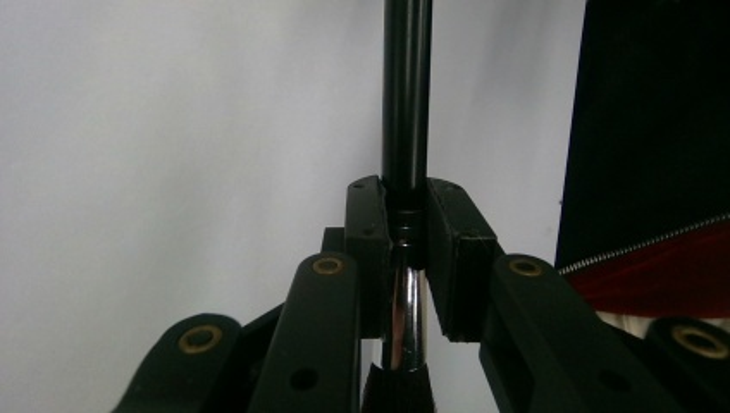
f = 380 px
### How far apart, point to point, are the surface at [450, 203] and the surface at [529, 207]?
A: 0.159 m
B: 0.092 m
A

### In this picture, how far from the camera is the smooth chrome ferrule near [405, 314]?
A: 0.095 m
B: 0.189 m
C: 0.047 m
A

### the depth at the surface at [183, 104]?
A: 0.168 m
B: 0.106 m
A

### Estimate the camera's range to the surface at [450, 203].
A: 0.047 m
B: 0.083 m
B

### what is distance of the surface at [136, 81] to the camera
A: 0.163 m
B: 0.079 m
A

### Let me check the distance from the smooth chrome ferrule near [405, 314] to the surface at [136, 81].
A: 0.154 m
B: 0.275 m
A

